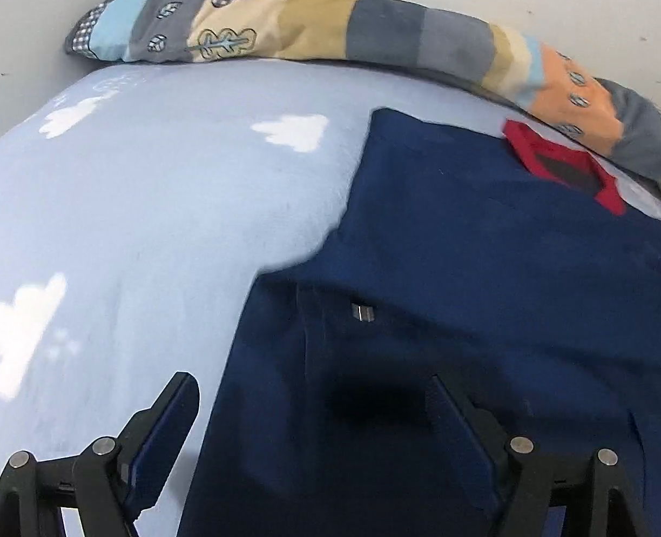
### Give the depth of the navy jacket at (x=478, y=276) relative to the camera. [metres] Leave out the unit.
0.181

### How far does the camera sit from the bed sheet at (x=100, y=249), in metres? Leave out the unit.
0.183

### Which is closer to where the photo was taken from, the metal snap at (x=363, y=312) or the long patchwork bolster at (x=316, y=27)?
metal snap

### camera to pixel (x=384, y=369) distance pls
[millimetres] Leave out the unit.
135

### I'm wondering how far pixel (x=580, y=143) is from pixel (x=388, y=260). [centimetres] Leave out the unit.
52.9

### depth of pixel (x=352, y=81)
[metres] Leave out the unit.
0.420

